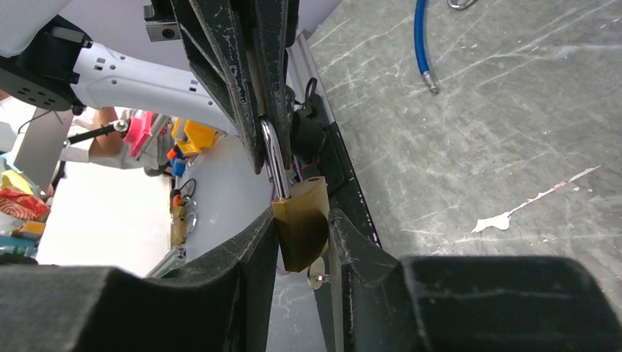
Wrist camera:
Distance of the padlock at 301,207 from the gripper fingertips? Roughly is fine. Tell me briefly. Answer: Straight-line range from the fingertips to the padlock at 301,207: 2 centimetres.
